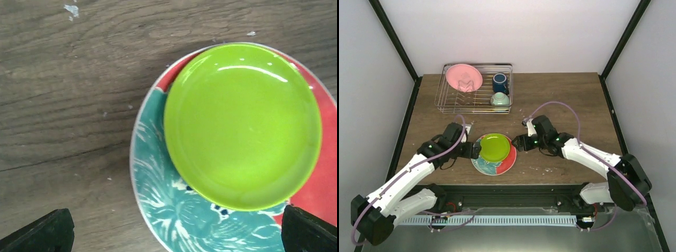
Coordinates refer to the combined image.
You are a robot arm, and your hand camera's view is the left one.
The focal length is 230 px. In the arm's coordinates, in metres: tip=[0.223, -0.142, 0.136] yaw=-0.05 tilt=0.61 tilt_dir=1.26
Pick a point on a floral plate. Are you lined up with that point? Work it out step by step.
Floral plate: pixel (162, 184)
Going straight down, the gripper lands at: (156, 199)
Gap right in the image ≈ 0.005 m
Gap up in the image ≈ 0.012 m
Image right, in the arm's axes = (cos(yaw), sin(yaw)) = (cos(-0.05), sin(-0.05)) = (0.999, -0.050)
Image up, in the arm's axes = (-sin(yaw), cos(yaw)) = (0.050, 0.999)
Move = gap right * image right + gap up * image up = 0.005 * (0.999, -0.050) + 0.012 * (0.050, 0.999) = (0.006, 0.012) m
New position = tip + move = (0.223, -0.142) + (0.006, 0.012) = (0.229, -0.130) m
Distance to move = sqrt(0.006^2 + 0.012^2) = 0.013 m
Lined up (within 0.02 m)? 0.013 < 0.02, so yes
